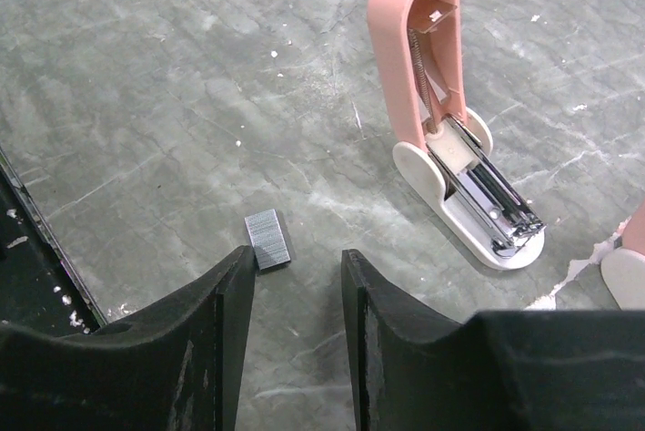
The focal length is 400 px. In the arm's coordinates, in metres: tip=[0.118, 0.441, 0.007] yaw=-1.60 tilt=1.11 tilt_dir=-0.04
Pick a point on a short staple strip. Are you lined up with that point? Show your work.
Short staple strip: pixel (268, 241)
Spot straight below the gripper: (298, 261)
Offset right in the image ≈ -0.012 m
Offset up in the image ≈ 0.009 m
Image right, in the arm's axes = (cos(yaw), sin(yaw)) = (cos(-1.60), sin(-1.60)) = (-0.029, -1.000)
Image up, in the arm's axes = (-sin(yaw), cos(yaw)) = (1.000, -0.029)
Move = offset right × image right + offset up × image up = -0.012 × (-0.029, -1.000) + 0.009 × (1.000, -0.029) = (0.009, 0.012) m
Goal = tip + move = (0.118, 0.441) + (0.009, 0.012) = (0.127, 0.453) m
Distance to move = √(0.009² + 0.012²) = 0.015 m
Lined up (within 0.02 m)? 0.015 < 0.02, so yes
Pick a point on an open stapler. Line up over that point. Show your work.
Open stapler: pixel (466, 189)
Spot straight below the gripper: (298, 261)
Offset right in the image ≈ 0.061 m
Offset up in the image ≈ 0.025 m
Image right, in the arm's axes = (cos(yaw), sin(yaw)) = (cos(-1.60), sin(-1.60)) = (-0.029, -1.000)
Image up, in the arm's axes = (-sin(yaw), cos(yaw)) = (1.000, -0.029)
Move = offset right × image right + offset up × image up = 0.061 × (-0.029, -1.000) + 0.025 × (1.000, -0.029) = (0.023, -0.062) m
Goal = tip + move = (0.118, 0.441) + (0.023, -0.062) = (0.141, 0.379) m
Distance to move = √(0.023² + (-0.062)²) = 0.066 m
Already lined up (within 0.02 m)? 0.066 ≥ 0.02, so no
